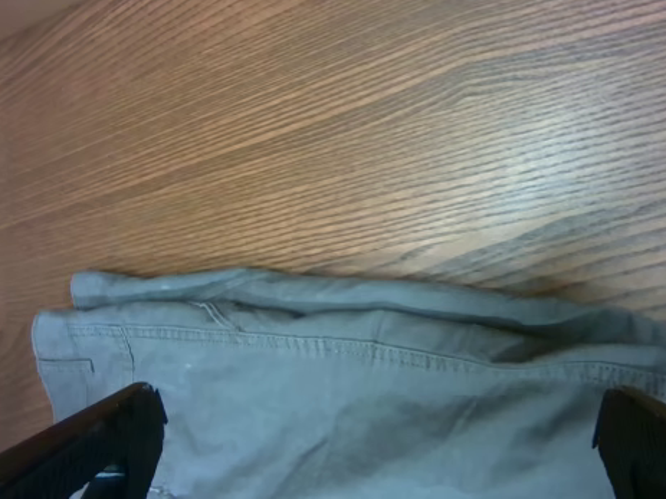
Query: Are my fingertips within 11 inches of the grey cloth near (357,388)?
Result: yes
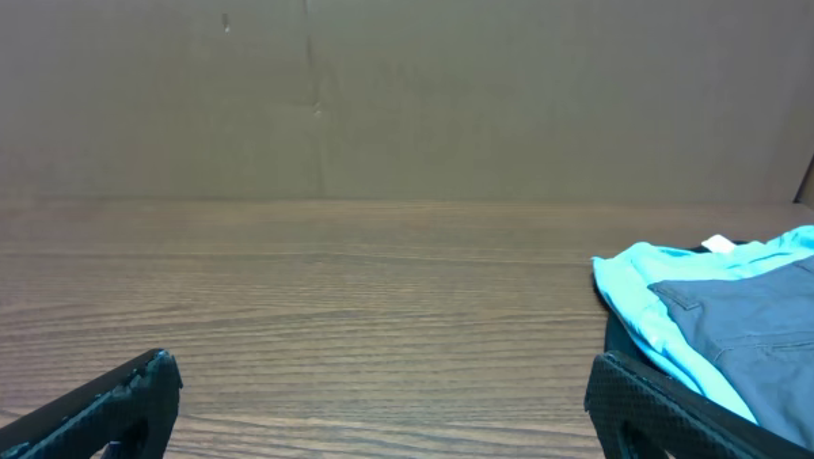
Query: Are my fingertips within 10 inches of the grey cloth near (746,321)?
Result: no
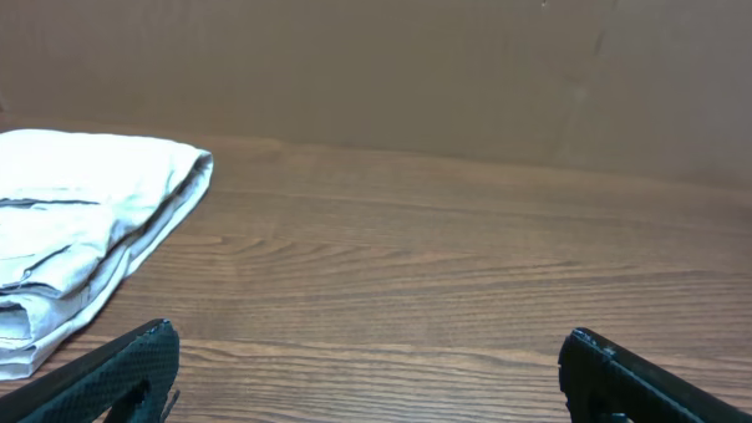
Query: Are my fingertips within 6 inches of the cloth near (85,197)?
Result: no
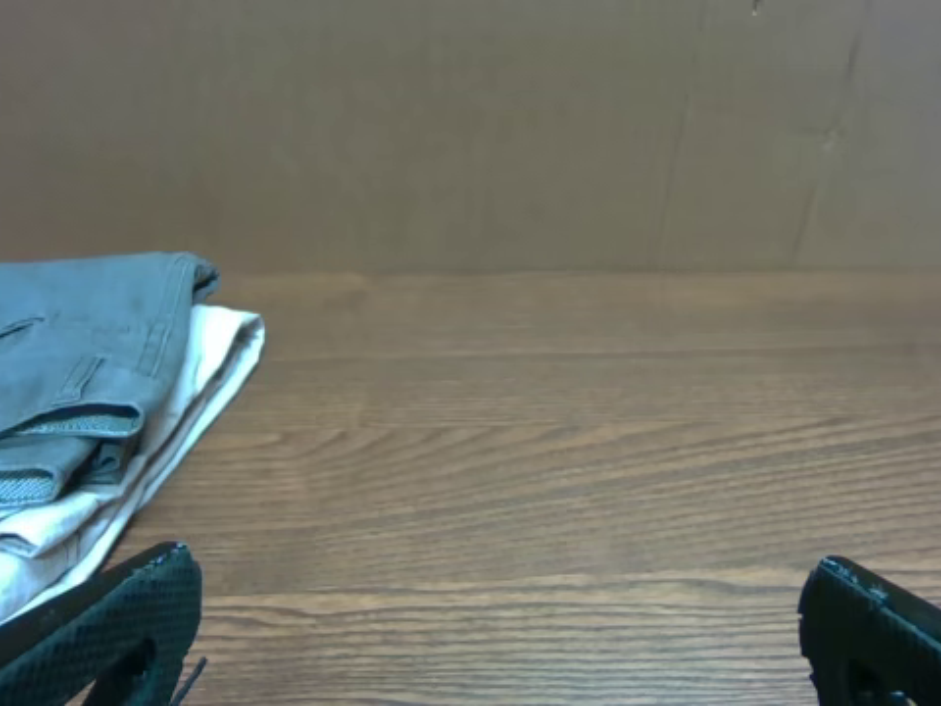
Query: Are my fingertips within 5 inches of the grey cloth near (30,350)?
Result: no
